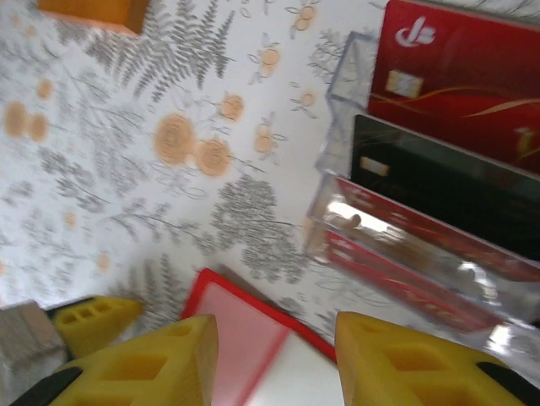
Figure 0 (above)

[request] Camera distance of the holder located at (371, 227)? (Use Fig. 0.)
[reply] 8 inches
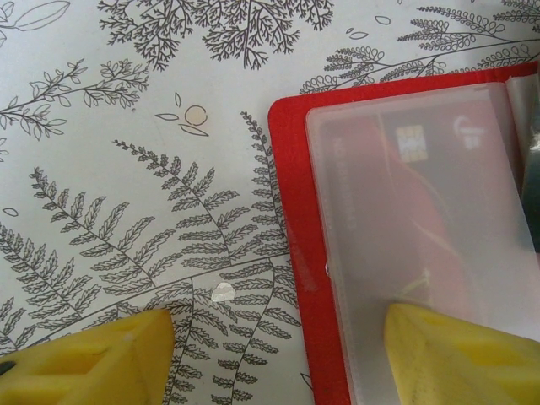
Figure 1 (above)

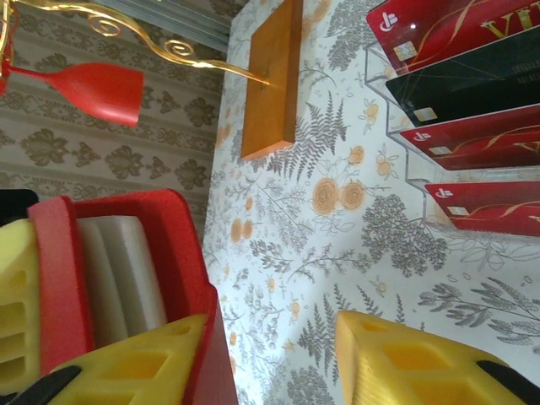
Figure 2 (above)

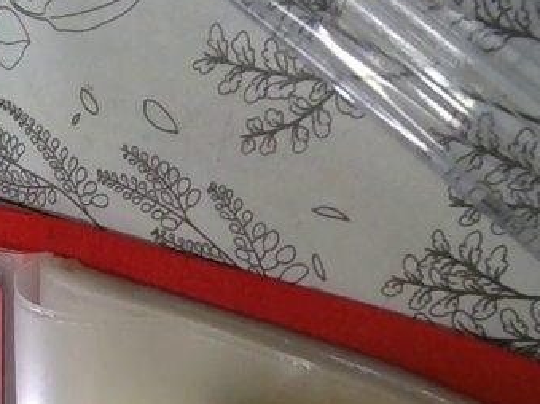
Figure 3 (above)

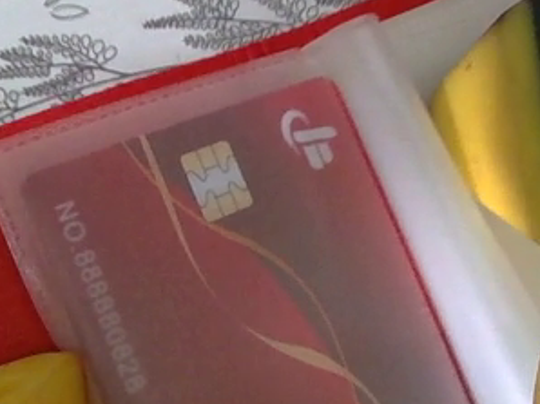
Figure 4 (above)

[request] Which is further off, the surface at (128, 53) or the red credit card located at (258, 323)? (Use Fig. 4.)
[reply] the surface at (128, 53)
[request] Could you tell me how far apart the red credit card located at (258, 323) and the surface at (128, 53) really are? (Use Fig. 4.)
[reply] 2 inches
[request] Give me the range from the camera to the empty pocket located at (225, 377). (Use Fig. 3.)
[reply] 4 inches
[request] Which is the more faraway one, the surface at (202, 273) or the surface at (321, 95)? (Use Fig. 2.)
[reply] the surface at (321, 95)
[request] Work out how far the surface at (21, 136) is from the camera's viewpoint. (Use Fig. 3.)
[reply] 4 inches
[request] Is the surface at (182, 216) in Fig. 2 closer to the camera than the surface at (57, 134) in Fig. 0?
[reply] yes
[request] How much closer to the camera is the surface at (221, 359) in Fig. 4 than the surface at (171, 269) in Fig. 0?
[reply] 6 inches
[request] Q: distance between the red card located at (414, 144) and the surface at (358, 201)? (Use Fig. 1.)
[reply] 1 inch
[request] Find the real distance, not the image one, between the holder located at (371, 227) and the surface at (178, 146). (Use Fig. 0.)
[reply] 6 inches
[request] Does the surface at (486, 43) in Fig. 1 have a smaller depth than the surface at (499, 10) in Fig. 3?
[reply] no
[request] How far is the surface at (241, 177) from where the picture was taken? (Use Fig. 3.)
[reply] 4 inches
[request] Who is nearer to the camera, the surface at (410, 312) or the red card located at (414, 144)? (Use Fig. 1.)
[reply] the surface at (410, 312)
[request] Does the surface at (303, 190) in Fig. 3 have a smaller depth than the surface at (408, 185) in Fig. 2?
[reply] yes
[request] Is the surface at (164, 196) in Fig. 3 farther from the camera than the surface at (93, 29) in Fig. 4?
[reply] no
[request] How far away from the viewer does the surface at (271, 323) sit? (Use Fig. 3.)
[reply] 4 inches
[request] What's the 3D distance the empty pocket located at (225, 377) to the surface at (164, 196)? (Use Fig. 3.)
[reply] 1 inch
